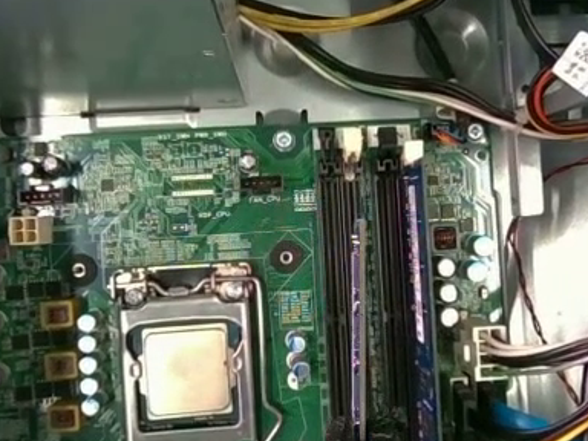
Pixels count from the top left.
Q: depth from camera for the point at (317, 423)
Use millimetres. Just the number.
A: 225
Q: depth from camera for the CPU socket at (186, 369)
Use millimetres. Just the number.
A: 220
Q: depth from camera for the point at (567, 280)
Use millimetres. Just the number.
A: 244
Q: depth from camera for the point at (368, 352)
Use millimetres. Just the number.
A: 220
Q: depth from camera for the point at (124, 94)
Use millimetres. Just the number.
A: 204
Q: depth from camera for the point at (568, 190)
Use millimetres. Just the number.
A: 244
